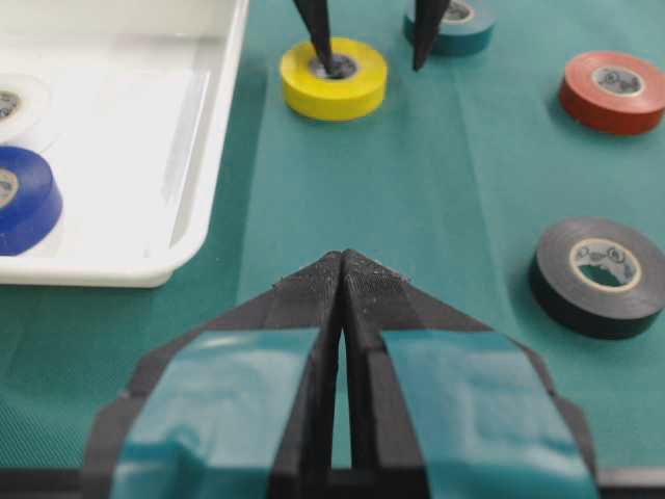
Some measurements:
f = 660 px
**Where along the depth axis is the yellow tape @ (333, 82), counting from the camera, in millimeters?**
443 mm

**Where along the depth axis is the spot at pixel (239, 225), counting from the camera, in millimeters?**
381 mm

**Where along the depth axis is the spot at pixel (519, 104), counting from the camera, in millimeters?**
461 mm

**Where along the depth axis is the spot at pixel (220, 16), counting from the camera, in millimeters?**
498 mm

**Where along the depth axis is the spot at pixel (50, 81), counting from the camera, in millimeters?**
473 mm

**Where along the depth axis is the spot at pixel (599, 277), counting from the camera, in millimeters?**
354 mm

